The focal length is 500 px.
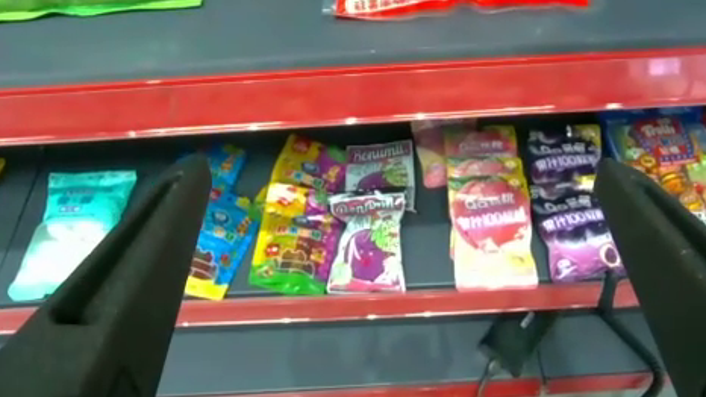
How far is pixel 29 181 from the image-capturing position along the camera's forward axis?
0.885 metres

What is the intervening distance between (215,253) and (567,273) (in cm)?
49.2

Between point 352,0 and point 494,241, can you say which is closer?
point 352,0

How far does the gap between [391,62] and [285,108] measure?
79 millimetres

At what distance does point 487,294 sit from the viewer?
681mm

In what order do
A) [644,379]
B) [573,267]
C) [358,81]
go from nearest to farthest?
1. [358,81]
2. [573,267]
3. [644,379]

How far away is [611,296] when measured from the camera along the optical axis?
26.79 inches

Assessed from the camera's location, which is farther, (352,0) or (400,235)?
(400,235)

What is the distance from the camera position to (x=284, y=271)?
68.7cm

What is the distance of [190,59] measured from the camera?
1.134 feet

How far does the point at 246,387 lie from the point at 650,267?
1021mm

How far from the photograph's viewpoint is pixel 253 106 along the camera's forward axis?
0.347 metres

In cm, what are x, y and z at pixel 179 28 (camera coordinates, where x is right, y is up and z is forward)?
(-12.7, 12.5, 36.7)

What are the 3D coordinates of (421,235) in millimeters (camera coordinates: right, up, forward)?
(102, -55, 726)

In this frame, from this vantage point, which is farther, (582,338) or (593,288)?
(582,338)

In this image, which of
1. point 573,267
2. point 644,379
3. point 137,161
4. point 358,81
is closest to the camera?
point 358,81

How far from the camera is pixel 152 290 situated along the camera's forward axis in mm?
94

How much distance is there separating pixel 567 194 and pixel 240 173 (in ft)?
1.648

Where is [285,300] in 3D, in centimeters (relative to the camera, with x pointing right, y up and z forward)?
(-9.2, -14.2, 68.8)

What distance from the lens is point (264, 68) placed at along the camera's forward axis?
1.106 ft

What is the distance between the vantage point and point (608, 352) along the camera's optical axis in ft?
3.299

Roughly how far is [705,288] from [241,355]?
1.050 metres

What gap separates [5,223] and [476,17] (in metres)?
0.863
